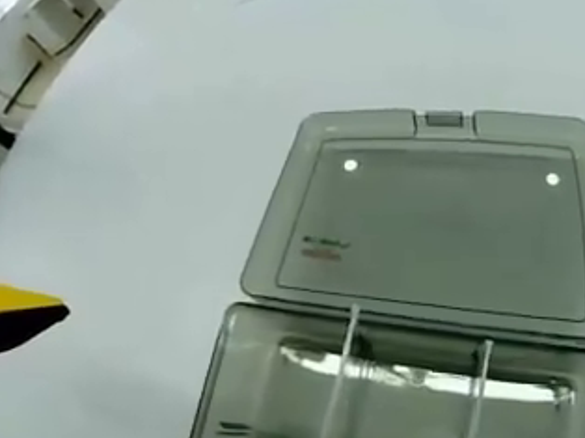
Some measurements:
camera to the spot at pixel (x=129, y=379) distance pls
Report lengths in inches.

8.9 inches, roughly.

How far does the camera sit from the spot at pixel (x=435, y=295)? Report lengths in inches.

5.8 inches, roughly.

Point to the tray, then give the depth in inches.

(x=211, y=410), 5.8 inches

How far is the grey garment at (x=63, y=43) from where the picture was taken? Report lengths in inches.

No grey garment in view, so I can't say.

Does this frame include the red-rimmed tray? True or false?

False.

